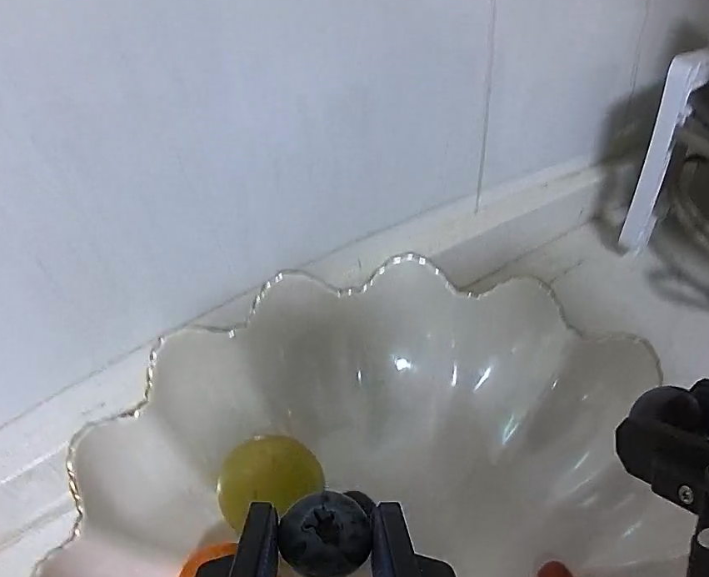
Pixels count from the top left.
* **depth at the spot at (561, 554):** 0.20 m.
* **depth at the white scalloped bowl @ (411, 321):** 0.26 m.
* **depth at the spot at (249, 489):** 0.20 m.
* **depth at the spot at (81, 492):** 0.17 m.
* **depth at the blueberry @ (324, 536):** 0.11 m.
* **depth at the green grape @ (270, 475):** 0.20 m.
